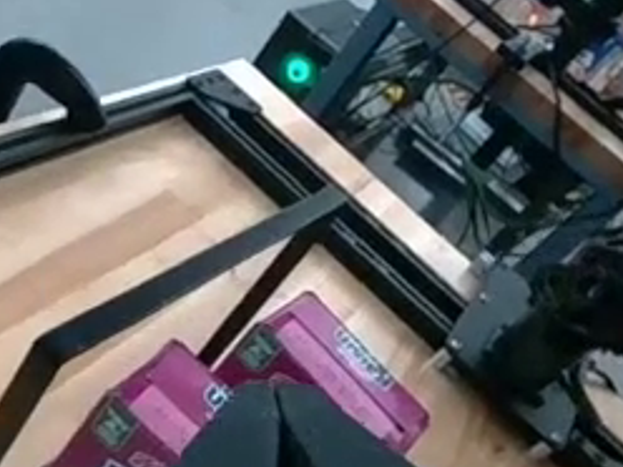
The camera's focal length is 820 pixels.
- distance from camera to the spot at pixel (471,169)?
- 286.8 cm.
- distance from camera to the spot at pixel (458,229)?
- 269.9 cm.
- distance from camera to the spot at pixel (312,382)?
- 30.6 cm.
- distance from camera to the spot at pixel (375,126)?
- 272.3 cm.
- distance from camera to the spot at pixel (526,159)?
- 300.8 cm.
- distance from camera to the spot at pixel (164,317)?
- 53.7 cm.
